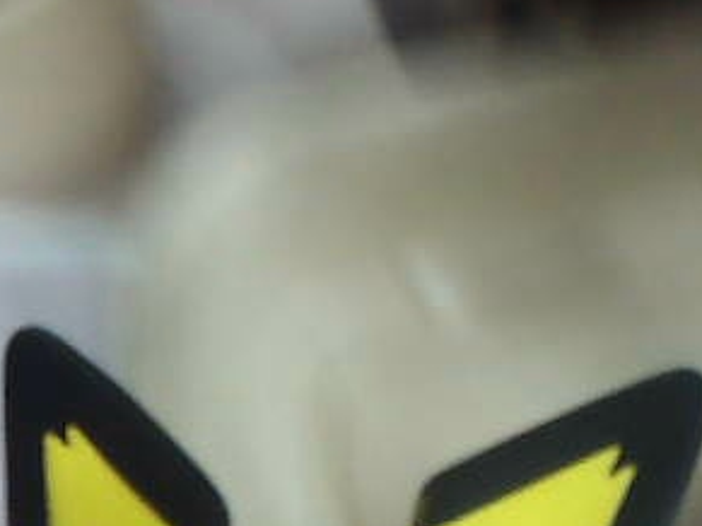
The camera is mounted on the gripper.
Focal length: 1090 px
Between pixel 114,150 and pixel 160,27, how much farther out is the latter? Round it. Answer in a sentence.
Pixel 160,27 is farther by 0.03 m.
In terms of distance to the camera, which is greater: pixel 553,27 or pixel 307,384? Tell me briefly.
Looks like pixel 307,384.
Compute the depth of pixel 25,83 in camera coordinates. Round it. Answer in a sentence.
Its depth is about 0.16 m.
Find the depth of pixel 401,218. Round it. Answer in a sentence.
Pixel 401,218 sits about 0.20 m away.
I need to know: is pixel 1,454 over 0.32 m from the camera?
No
